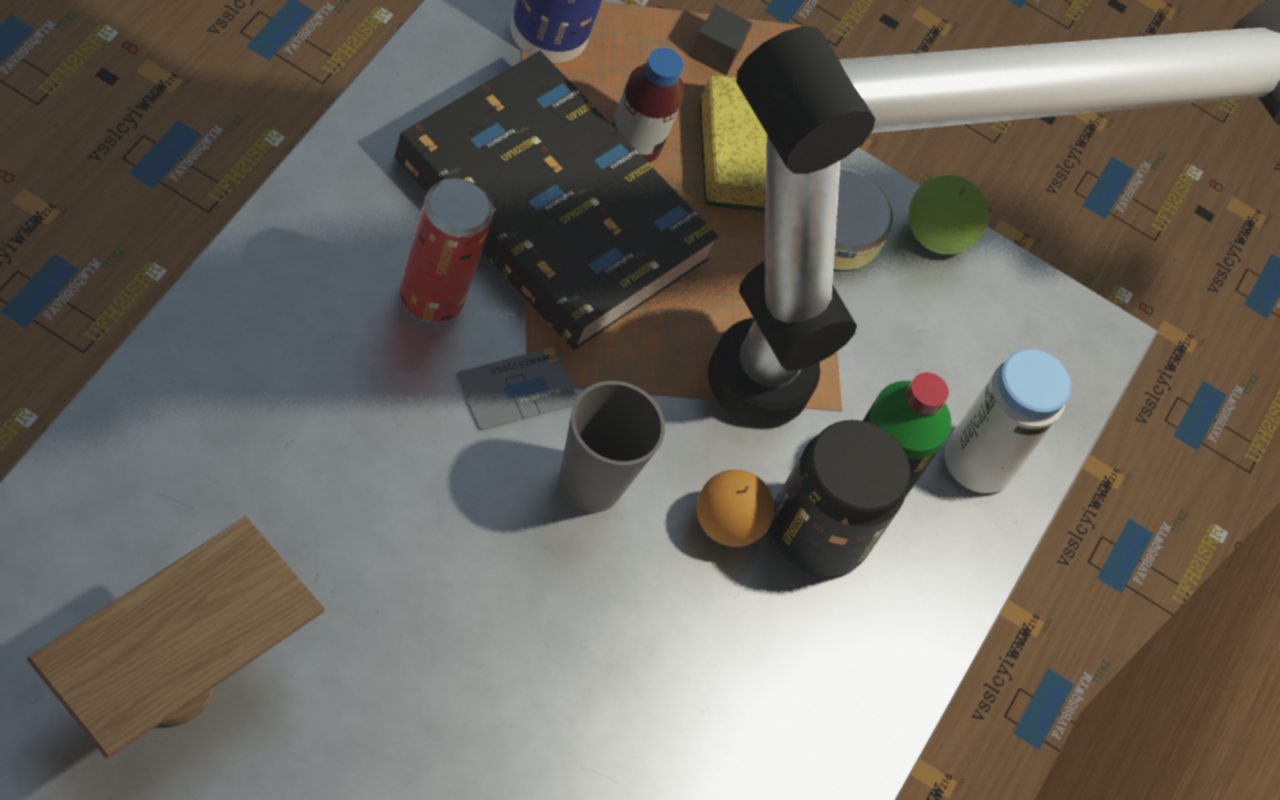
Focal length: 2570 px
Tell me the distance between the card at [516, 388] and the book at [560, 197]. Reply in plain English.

I'd say 0.17 meters.

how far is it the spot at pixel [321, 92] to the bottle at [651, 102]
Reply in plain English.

It's about 0.87 meters.

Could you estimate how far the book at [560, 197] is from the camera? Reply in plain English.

2.10 meters from the camera.

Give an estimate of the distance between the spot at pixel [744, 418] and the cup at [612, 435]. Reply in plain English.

About 0.13 meters.

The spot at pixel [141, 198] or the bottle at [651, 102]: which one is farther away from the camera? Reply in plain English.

It would be the spot at pixel [141, 198].

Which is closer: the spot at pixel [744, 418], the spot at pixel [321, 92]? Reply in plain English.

The spot at pixel [744, 418], I think.

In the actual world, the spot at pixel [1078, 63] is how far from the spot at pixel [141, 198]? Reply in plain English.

Approximately 1.30 meters.

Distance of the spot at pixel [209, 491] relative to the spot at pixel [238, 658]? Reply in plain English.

About 0.20 meters, straight-line.

